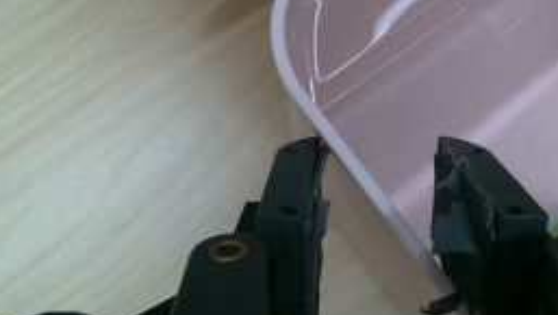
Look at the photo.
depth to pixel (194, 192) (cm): 22.0
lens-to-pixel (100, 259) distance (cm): 21.6
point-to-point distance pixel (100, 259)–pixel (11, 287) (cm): 3.8
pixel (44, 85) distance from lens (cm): 23.5
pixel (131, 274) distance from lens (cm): 21.4
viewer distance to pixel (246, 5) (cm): 23.8
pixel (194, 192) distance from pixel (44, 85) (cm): 8.8
